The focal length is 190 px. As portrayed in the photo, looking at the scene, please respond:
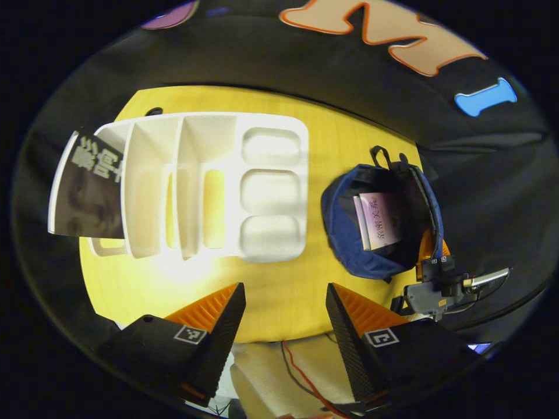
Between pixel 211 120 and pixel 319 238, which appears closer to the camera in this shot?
pixel 211 120

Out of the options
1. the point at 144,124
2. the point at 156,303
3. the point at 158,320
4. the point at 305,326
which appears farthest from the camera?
the point at 305,326

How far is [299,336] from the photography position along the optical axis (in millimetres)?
382

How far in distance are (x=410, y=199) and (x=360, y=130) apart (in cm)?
31.3

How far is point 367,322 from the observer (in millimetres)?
79

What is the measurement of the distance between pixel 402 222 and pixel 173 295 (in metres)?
0.607

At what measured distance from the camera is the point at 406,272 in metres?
0.495

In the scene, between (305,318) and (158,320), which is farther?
(305,318)

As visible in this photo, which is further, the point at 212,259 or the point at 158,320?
the point at 212,259

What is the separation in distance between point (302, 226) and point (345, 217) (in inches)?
8.18

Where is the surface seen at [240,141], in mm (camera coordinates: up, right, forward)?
(101, -52, 227)

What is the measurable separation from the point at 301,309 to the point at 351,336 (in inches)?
15.18

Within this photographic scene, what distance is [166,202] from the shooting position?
13.88 inches

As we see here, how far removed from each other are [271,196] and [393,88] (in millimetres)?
398

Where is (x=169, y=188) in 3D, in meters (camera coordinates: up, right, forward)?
(0.054, -0.242, 0.357)

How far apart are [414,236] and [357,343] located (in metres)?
0.435

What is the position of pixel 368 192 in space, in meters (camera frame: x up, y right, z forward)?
(0.048, 0.221, 0.426)

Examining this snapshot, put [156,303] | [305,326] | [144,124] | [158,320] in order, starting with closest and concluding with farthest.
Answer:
[158,320] < [144,124] < [156,303] < [305,326]

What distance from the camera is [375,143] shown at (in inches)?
20.73

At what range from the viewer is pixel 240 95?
1.427 feet

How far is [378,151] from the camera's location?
497mm

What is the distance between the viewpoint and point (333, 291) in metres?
0.128

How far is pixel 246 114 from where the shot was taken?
226 millimetres
